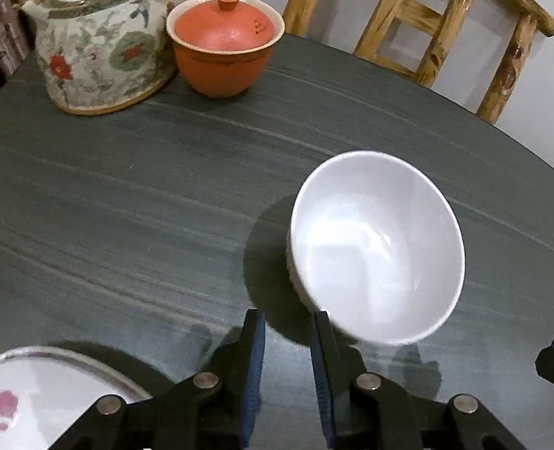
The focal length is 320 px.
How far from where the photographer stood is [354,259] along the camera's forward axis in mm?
217

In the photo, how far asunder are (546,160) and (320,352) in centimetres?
73.3

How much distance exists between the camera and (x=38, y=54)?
6.85 inches

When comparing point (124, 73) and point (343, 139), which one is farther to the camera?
point (343, 139)

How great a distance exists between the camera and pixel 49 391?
12.3 cm

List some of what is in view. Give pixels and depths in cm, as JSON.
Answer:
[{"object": "round grey table", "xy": [109, 213], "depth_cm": 20.0}, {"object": "white bowl", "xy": [377, 247], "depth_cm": 22.2}, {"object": "orange lidded cup", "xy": [224, 41], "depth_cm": 19.0}]

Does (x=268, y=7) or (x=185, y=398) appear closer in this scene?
(x=185, y=398)

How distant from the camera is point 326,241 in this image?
211 mm

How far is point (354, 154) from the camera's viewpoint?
0.180 meters

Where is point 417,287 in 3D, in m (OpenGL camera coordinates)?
(0.093, -0.041, -0.194)

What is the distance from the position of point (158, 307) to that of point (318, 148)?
0.172 meters

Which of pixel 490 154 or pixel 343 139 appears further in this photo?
pixel 490 154

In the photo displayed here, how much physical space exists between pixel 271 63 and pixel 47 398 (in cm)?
32.3

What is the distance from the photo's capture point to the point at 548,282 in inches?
10.45

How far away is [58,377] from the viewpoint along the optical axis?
0.122 metres

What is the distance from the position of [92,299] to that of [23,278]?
6.0 cm

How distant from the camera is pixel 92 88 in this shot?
199 mm

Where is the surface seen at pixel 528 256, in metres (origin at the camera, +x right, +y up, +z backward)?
(0.277, -0.033, -0.270)
